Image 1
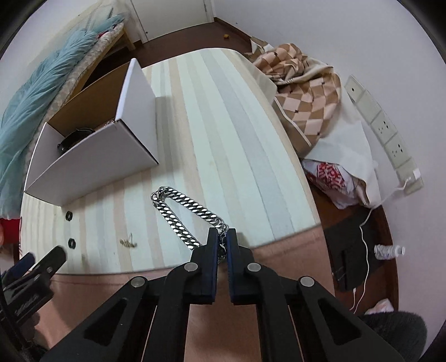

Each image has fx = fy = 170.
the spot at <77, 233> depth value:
6 in
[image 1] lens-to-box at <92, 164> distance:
5 in
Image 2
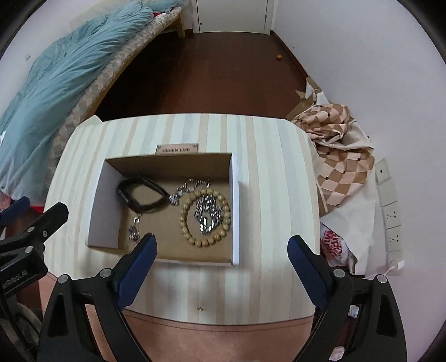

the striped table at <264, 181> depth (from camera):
10 in
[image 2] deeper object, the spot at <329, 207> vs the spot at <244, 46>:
the spot at <244, 46>
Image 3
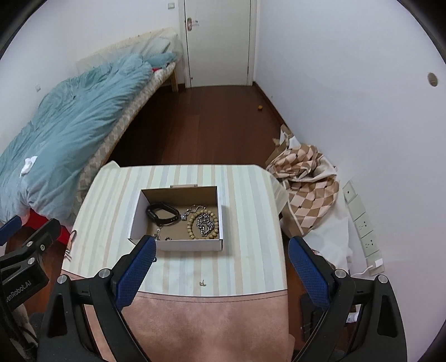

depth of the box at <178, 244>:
12 in
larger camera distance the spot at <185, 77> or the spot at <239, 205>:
the spot at <185, 77>
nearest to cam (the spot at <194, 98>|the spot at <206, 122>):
the spot at <206, 122>
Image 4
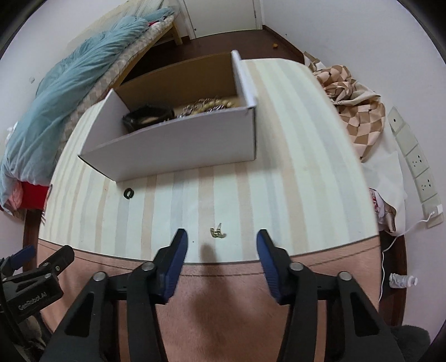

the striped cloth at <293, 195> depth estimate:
6 in
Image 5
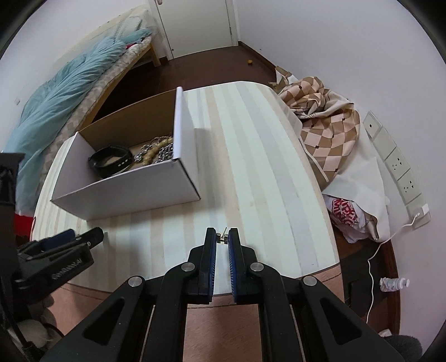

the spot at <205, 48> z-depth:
65 in
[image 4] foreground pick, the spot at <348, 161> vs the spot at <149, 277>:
the spot at <149, 277>
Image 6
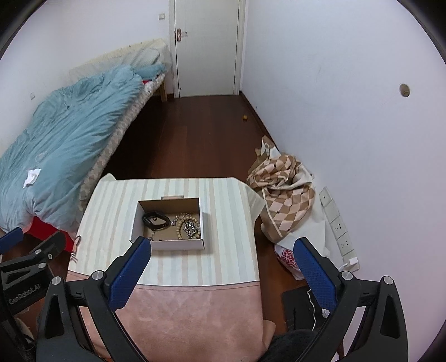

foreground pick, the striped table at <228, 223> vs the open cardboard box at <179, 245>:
the open cardboard box
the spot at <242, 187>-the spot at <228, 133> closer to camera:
the spot at <242, 187>
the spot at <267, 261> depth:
32 in
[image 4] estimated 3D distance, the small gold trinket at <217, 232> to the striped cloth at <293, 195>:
3 in
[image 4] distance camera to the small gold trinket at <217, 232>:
6 in
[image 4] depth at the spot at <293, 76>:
9 in
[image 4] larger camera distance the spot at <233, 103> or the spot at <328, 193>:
the spot at <233, 103>
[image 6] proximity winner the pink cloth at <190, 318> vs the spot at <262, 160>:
the pink cloth at <190, 318>
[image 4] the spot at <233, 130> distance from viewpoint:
5 in
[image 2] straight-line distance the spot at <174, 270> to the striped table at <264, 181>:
7 in
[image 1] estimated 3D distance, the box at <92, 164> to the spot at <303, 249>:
8 in
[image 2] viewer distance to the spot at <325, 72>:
28 in
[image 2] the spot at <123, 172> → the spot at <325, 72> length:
45 in
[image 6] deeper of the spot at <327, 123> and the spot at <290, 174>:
the spot at <290, 174>
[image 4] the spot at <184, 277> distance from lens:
5 in
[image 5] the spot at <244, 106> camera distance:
10 in
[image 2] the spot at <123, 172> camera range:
9 in
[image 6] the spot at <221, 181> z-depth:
23 in
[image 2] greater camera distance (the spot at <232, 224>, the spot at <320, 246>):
the spot at <320, 246>
